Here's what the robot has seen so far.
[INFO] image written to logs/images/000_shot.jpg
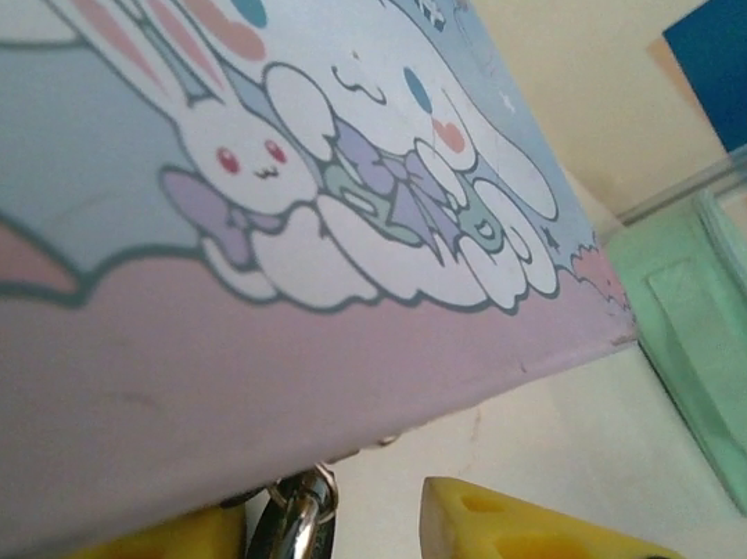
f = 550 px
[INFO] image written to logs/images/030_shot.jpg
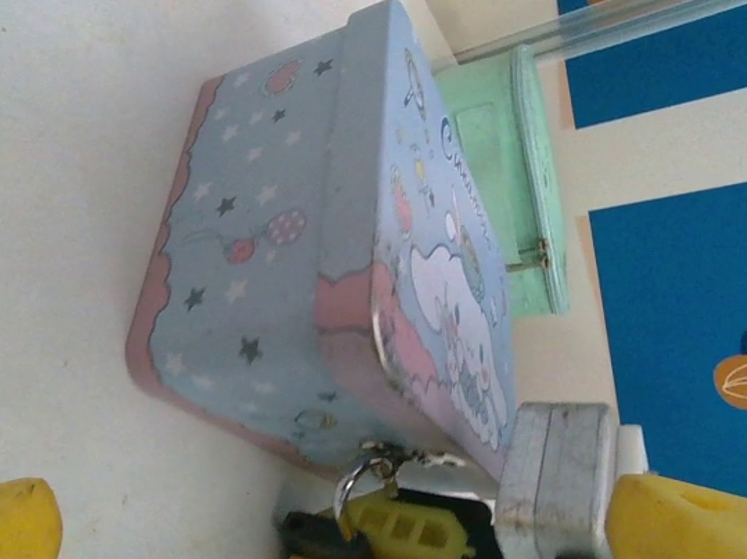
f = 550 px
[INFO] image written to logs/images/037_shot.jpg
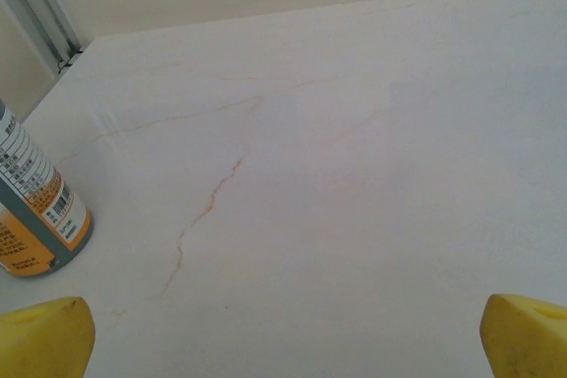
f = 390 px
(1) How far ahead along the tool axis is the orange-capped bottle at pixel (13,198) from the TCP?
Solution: The forward distance from the fingertips along the gripper's axis to the orange-capped bottle at pixel (13,198) is 8.7 cm.
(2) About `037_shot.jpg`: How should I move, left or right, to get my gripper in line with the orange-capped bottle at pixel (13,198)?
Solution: Compared with the jaws, the orange-capped bottle at pixel (13,198) is off to the left.
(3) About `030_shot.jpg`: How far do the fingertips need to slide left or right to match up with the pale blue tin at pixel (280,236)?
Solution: Relative to the jaws, the side-to-side position of the pale blue tin at pixel (280,236) is 1.3 cm left.
